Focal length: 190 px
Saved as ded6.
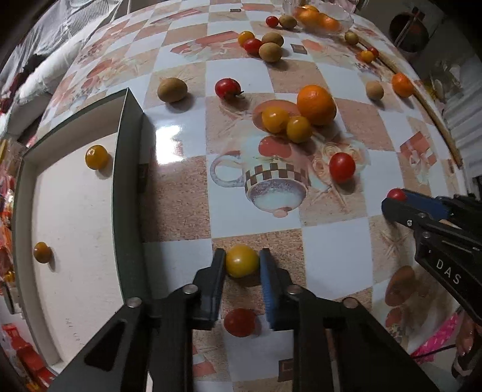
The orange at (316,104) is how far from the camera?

0.121 m.

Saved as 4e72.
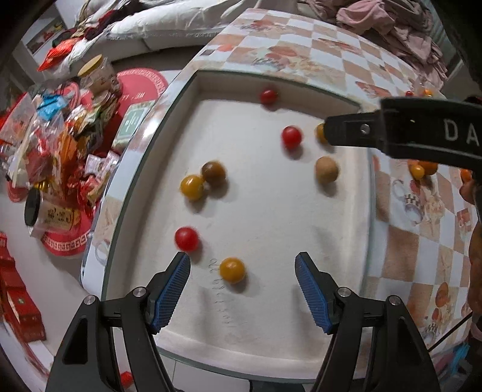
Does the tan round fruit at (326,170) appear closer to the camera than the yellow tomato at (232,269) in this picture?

No.

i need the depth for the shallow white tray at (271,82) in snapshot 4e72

0.184 m.

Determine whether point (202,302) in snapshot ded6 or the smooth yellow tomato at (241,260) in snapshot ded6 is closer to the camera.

Point (202,302) in snapshot ded6.

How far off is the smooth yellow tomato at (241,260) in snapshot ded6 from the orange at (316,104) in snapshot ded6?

0.127 m.

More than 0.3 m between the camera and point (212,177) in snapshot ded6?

No.

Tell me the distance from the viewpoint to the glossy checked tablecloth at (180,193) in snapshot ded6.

0.136 m.

